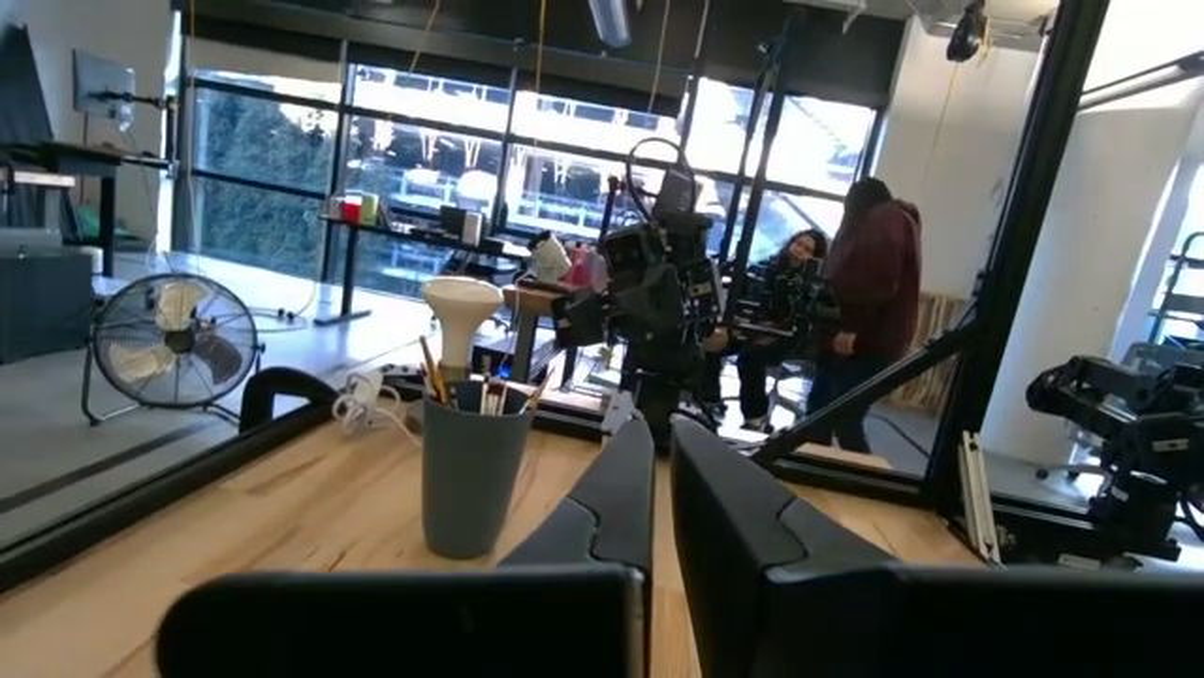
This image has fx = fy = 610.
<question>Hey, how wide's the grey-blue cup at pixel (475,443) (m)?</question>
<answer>0.07</answer>
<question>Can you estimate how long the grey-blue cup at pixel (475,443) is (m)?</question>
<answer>0.14</answer>
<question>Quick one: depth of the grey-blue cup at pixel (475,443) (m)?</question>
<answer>0.43</answer>
